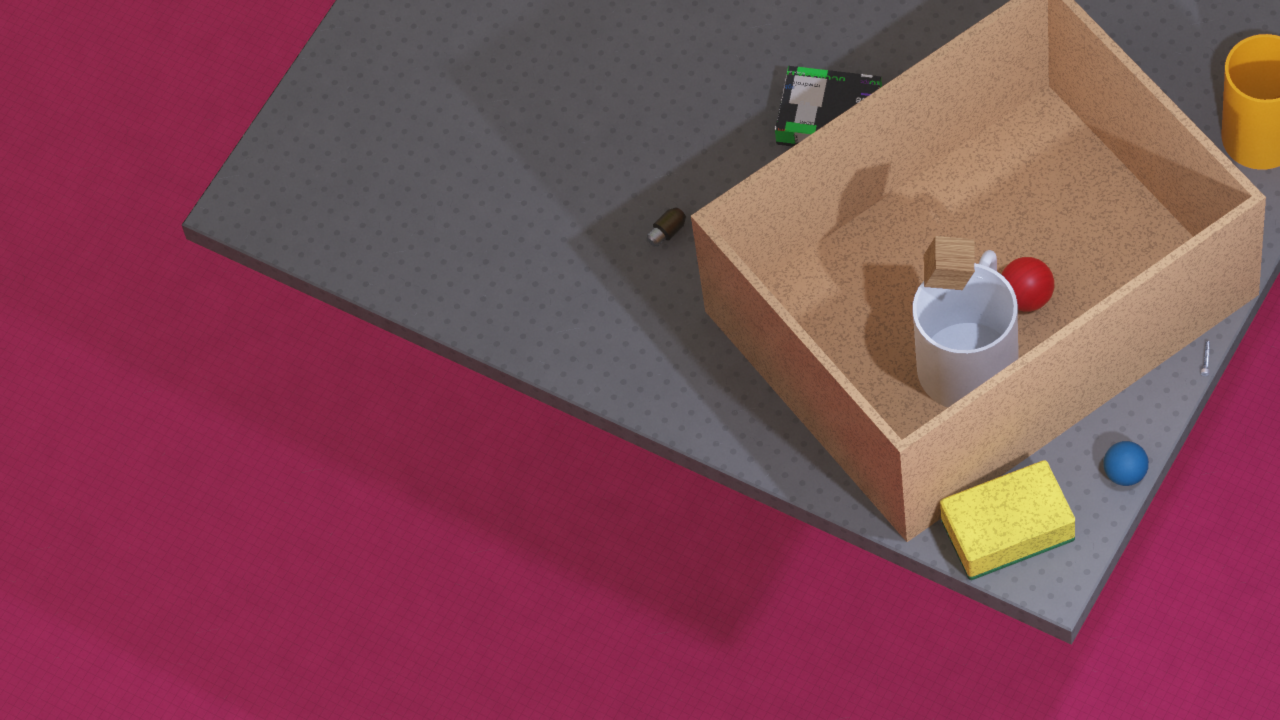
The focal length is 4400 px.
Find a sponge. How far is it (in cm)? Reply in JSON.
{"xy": [1007, 520], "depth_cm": 382.5}
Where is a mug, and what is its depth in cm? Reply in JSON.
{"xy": [965, 333], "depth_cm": 395.8}
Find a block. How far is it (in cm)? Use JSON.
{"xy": [949, 263], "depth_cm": 382.5}
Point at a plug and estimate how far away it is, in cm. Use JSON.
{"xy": [666, 226], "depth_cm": 402.4}
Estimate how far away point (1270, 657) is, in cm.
477.9
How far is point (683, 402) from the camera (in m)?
3.96
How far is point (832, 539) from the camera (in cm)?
489.6
